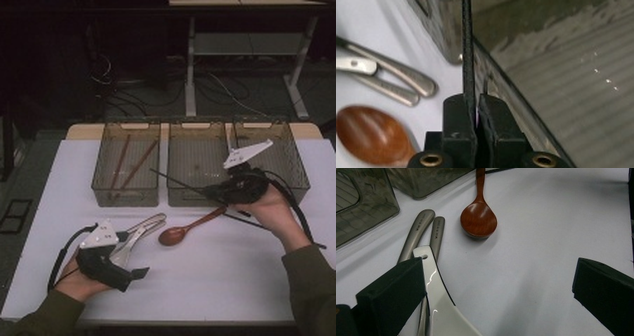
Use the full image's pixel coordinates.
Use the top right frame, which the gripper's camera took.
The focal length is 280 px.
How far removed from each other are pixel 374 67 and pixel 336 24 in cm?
9.6

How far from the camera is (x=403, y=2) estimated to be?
1.019 ft

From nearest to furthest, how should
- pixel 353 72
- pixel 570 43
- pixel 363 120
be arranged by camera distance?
pixel 363 120 → pixel 353 72 → pixel 570 43

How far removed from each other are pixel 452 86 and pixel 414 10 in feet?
0.346

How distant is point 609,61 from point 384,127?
0.202m

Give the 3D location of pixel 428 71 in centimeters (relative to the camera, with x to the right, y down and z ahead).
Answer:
(-5.3, -1.2, 25.3)

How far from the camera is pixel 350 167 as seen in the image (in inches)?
7.80

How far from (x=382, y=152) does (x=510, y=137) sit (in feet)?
0.493

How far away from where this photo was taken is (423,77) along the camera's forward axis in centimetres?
24.0

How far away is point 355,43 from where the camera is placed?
0.872 feet

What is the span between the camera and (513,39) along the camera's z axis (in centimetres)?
25.3

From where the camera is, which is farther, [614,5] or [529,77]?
[614,5]

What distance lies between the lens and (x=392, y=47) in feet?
0.889

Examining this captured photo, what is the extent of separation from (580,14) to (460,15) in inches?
4.95

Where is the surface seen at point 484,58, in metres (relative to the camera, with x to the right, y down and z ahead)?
(-0.001, -0.015, 0.166)

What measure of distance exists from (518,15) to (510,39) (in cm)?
2.3

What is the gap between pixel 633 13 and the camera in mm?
297

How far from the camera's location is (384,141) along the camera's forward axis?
19.5cm

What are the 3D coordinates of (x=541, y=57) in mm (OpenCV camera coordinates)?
(50, -24, 264)

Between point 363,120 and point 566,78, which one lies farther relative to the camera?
point 566,78

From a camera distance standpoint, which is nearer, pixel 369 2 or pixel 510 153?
pixel 510 153

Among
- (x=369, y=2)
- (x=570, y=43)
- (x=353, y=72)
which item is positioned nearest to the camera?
(x=353, y=72)

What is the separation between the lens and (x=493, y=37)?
0.238 meters
